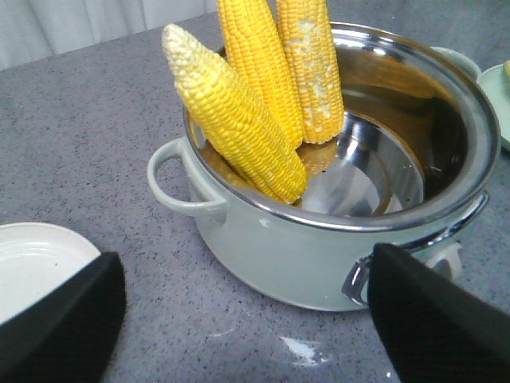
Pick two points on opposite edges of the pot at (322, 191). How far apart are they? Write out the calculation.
Actual size ~ 24.6 cm
Endpoints: (215, 255), (484, 96)
Size in the image = sqrt((484 - 215)**2 + (255 - 96)**2) = 312 px
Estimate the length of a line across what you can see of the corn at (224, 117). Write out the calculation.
Actual size ~ 4.4 cm
Endpoints: (205, 134), (254, 93)
Size in the image = sqrt((254 - 205)**2 + (134 - 93)**2) = 64 px
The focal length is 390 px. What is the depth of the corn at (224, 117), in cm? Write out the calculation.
Distance = focal length * actual size / size in the image = 390 * 4.4 / 64 = 26.8 cm
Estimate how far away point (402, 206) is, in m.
0.350
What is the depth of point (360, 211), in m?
0.371
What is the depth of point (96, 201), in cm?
41.8
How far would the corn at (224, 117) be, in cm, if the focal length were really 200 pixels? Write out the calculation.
Distance = focal length * actual size / size in the image = 200 * 4.4 / 64 = 13.8 cm
